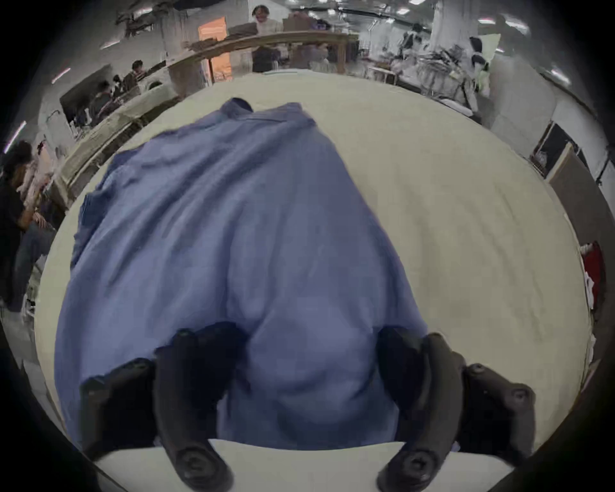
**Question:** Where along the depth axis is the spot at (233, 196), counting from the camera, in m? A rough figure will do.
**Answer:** 0.17 m

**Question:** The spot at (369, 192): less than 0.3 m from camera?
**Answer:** Yes

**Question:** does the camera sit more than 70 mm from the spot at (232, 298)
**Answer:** Yes

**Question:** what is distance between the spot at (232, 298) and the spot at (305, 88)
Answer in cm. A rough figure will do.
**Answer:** 48 cm

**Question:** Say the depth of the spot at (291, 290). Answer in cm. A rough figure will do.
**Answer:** 13 cm

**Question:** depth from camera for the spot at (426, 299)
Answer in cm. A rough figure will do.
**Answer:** 10 cm

